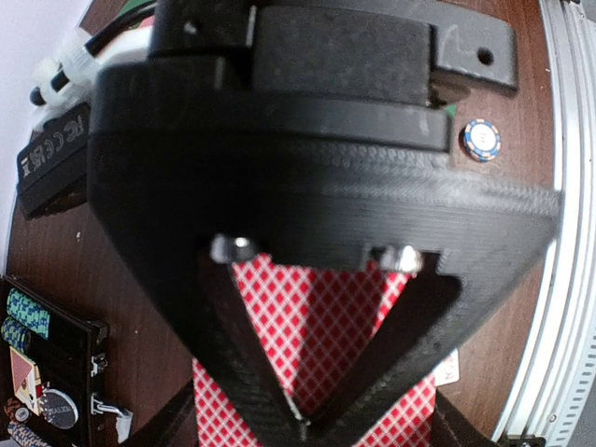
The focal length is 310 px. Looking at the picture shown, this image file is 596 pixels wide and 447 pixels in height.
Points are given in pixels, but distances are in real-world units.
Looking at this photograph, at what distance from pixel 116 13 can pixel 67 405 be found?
57.0 centimetres

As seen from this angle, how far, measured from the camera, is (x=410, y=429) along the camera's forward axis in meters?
0.065

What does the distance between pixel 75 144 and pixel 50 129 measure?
14 mm

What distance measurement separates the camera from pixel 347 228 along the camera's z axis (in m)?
0.041

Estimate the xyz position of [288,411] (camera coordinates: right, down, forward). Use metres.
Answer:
(-0.002, 0.042, 0.062)

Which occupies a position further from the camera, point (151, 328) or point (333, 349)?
point (151, 328)

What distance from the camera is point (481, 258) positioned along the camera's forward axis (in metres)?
0.040

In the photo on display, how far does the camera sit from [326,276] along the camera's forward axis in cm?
7.4

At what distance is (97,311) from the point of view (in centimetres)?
31.3

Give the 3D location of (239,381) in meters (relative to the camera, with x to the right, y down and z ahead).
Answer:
(-0.011, 0.030, 0.054)

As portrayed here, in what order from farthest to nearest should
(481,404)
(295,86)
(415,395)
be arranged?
(481,404) > (415,395) > (295,86)

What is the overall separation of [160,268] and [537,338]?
1.174 ft

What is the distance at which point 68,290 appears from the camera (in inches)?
12.66

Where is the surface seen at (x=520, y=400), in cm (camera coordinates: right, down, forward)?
(24.0, 19.1, 24.2)

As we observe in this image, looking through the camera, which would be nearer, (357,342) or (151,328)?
(357,342)

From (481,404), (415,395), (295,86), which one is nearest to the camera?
(295,86)

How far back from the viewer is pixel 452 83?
0.146ft

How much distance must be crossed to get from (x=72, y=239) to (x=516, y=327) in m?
0.518

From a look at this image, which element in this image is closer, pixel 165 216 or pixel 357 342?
pixel 165 216

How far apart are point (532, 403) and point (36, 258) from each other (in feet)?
2.133

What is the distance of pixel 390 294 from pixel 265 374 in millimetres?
35

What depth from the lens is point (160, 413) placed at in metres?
0.065

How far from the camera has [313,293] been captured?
2.90 inches
